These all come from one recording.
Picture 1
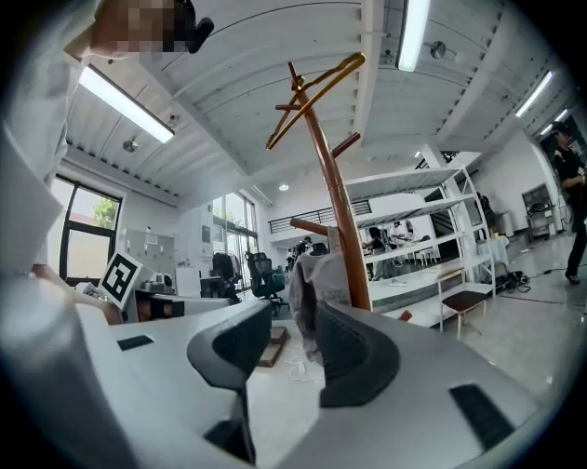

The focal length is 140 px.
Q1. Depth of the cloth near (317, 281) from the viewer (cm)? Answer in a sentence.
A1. The estimated depth of the cloth near (317, 281) from the camera is 21 centimetres.

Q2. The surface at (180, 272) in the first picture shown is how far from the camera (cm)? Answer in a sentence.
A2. The estimated depth of the surface at (180, 272) in the first picture shown from the camera is 216 centimetres.

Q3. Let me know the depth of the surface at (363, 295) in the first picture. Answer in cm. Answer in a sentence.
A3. The surface at (363, 295) in the first picture lies at roughly 21 centimetres from the camera.

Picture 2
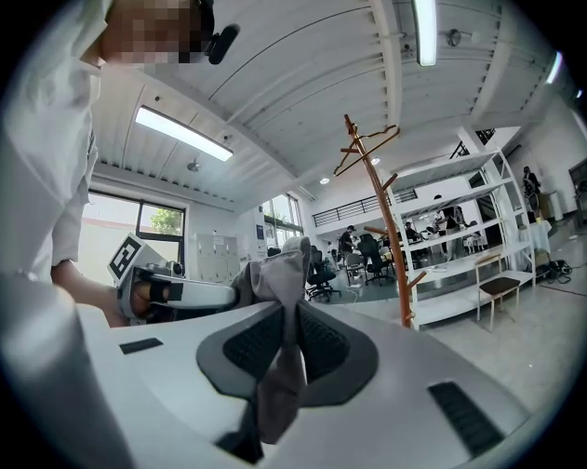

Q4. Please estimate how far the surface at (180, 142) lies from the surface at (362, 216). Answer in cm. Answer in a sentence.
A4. Measured in 3D, the distance from the surface at (180, 142) to the surface at (362, 216) is 574 centimetres.

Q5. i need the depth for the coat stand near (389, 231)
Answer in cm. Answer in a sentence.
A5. The distance from the camera to the coat stand near (389, 231) comes out to 46 centimetres.

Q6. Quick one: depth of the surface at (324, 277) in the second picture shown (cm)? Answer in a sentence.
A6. The camera is separated from the surface at (324, 277) in the second picture shown by 267 centimetres.

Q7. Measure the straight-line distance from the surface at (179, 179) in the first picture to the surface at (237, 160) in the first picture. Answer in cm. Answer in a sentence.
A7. Measured in 3D, the distance from the surface at (179, 179) in the first picture to the surface at (237, 160) in the first picture is 132 centimetres.

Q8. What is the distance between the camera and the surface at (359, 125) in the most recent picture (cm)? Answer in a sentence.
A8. The depth of the surface at (359, 125) in the most recent picture is 172 centimetres.

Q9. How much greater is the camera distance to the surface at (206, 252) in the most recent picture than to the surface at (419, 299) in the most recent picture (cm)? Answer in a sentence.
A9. Measured from the camera, the surface at (206, 252) in the most recent picture sits behind the surface at (419, 299) in the most recent picture by 76 centimetres.

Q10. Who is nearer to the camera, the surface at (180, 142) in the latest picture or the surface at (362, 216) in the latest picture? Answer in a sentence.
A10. Between the surface at (180, 142) in the latest picture and the surface at (362, 216) in the latest picture, the one more in the foreground is the surface at (180, 142) in the latest picture.

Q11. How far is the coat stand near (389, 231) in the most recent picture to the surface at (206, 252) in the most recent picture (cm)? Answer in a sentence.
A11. The coat stand near (389, 231) in the most recent picture and the surface at (206, 252) in the most recent picture sit about 271 centimetres from each other.

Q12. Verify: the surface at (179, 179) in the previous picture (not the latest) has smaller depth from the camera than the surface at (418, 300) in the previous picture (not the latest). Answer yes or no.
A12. No.

